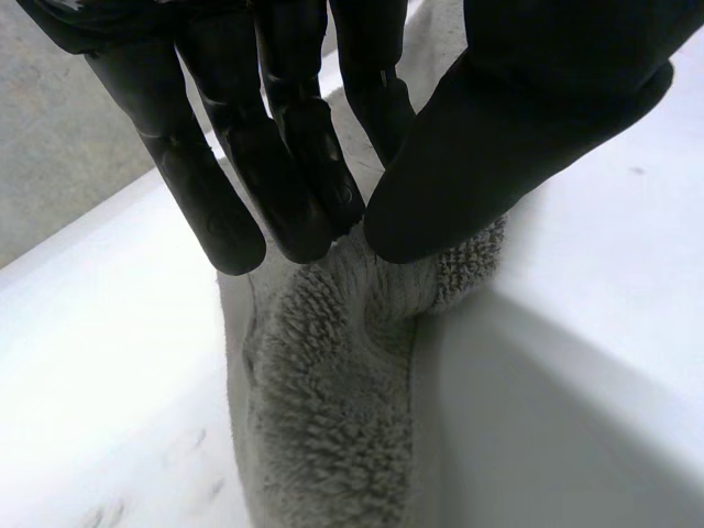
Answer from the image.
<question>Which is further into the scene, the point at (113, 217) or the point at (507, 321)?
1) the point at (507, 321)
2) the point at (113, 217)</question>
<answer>2) the point at (113, 217)</answer>
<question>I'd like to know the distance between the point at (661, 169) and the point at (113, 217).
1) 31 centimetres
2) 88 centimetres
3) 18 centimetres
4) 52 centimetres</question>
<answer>4) 52 centimetres</answer>
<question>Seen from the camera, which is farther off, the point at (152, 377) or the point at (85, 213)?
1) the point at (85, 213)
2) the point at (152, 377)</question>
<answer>1) the point at (85, 213)</answer>
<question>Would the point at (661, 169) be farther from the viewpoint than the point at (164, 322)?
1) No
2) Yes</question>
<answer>1) No</answer>
